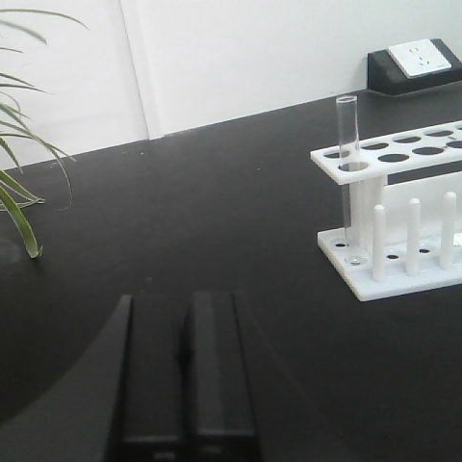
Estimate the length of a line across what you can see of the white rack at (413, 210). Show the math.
Real span: about 14.2 cm
Endpoints: (399, 133), (428, 288)
Span in the image = sqrt((428 - 399)^2 + (288 - 133)^2) = 158 px
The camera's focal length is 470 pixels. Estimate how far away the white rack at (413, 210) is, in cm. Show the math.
Distance from the camera = focal length * real span / span in the image = 470 * 14.2 / 158 = 42.2 cm
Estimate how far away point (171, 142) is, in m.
0.853
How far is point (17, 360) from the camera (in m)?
0.387
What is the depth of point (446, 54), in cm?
89.3
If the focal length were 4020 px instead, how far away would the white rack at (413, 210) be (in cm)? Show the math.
Distance from the camera = focal length * real span / span in the image = 4020 * 14.2 / 158 = 361.3 cm
